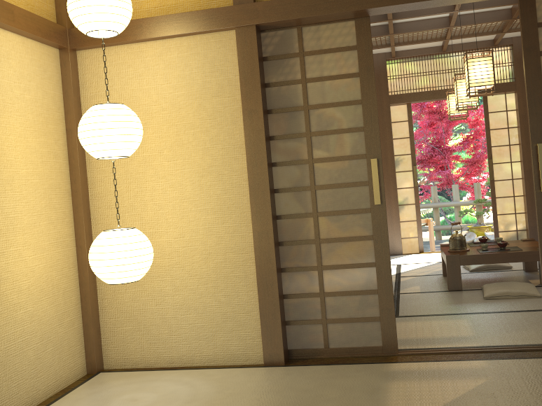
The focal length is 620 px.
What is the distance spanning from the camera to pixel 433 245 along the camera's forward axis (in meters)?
9.95

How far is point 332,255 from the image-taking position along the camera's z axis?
4159mm

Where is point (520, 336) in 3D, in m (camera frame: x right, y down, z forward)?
(1.70, 0.91, 4.20)

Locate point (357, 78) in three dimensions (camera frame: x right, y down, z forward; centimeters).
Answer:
(57, -83, 407)

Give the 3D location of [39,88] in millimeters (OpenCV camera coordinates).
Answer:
(-1480, -734, 4009)

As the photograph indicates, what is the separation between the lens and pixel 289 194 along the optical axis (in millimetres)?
4205

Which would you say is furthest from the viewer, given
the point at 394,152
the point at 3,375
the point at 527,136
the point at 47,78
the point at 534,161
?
the point at 394,152

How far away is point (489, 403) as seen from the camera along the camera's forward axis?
306 cm

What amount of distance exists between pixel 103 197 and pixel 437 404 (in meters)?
2.58

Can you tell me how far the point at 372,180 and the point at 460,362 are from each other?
1.26m

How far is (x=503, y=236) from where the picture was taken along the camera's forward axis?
8985 mm

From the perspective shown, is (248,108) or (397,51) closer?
(248,108)

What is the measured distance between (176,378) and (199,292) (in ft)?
1.87

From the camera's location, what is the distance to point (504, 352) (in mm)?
3905

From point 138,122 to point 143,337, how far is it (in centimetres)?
159

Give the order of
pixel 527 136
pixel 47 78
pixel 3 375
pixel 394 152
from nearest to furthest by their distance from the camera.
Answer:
pixel 3 375 < pixel 47 78 < pixel 527 136 < pixel 394 152

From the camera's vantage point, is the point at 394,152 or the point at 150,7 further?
the point at 394,152

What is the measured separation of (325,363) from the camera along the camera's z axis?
4034 millimetres

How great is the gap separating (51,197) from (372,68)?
2.25 m

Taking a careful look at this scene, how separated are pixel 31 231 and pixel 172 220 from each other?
35.4 inches

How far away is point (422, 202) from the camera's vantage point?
15.2m

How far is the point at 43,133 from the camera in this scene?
4.01 meters

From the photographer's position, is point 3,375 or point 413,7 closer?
point 3,375
